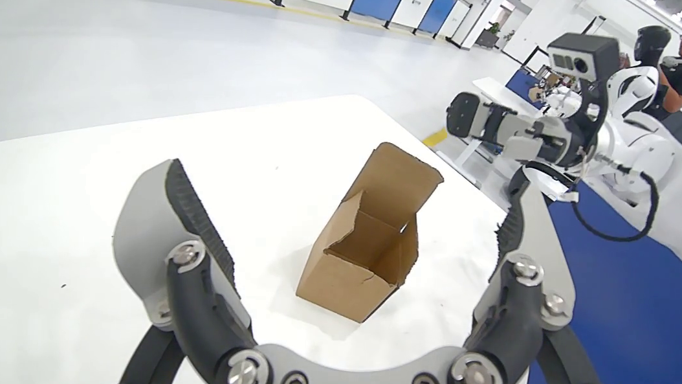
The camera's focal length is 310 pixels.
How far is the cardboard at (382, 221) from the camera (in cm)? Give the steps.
Actual size ≈ 18.4 cm
Edge pixels: (331, 310), (418, 160)
Apparent size = √((418 - 331)² + (310 - 160)²) = 173 px
Depth = focal length · actual size / apparent size = 310 · 18.4 / 173 = 33.0 cm
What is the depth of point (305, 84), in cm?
232.1
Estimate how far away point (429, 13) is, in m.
5.815
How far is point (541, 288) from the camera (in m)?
0.079
